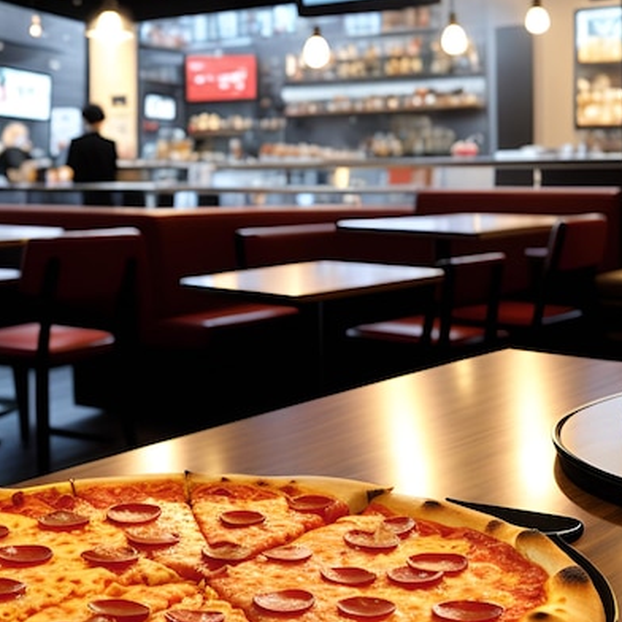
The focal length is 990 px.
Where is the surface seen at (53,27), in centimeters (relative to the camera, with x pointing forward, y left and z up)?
(1367, 360, 395)

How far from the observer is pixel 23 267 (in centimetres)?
359

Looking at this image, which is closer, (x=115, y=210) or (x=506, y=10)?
(x=115, y=210)

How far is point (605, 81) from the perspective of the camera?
432 inches

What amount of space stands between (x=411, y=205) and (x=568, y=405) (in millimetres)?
5738

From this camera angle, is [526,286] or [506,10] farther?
[506,10]

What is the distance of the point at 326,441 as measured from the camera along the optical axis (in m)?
1.05

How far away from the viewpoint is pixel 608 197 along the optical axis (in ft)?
18.3

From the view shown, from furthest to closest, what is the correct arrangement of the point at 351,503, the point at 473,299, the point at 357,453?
the point at 473,299, the point at 357,453, the point at 351,503

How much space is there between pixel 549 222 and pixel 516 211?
4.44 feet

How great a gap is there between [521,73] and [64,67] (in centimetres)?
629

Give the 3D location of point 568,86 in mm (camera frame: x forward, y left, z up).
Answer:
(11164, -2937, 2558)

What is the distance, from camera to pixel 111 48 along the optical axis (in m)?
13.0

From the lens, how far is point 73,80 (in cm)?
1362

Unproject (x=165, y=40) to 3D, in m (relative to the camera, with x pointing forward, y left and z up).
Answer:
(13.79, 2.04, 3.81)

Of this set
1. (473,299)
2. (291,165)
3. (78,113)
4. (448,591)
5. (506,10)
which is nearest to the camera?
(448,591)

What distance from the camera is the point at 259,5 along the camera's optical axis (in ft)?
33.4

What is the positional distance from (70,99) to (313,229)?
9.53 metres

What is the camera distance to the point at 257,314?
4605 millimetres

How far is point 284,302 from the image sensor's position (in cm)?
287

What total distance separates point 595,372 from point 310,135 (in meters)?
11.7

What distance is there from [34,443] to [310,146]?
871 cm
